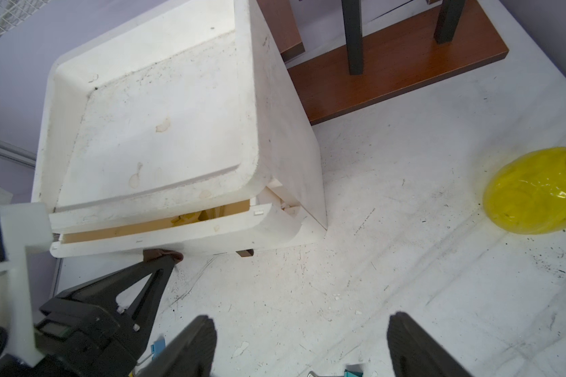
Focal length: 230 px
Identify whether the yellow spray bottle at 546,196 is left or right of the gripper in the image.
right
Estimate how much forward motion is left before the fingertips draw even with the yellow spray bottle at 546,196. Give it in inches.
around 6.0 inches
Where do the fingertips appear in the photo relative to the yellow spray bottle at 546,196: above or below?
below
